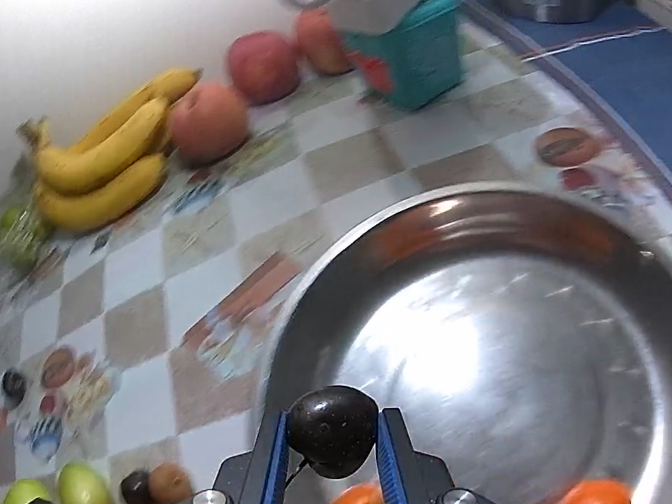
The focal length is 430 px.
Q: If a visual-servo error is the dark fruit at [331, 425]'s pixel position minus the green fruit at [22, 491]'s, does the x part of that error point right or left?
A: Right.
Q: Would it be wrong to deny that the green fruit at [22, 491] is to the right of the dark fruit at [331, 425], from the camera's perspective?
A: No.
